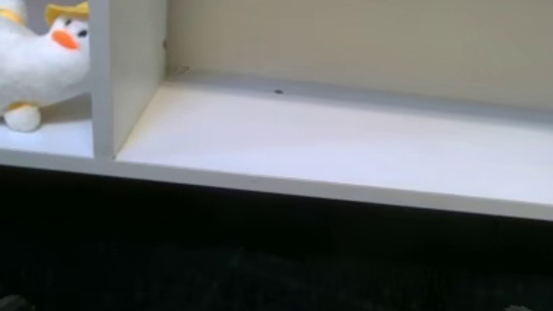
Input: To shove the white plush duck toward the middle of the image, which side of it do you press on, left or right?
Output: Left.
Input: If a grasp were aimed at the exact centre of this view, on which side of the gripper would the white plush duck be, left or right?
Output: Left.
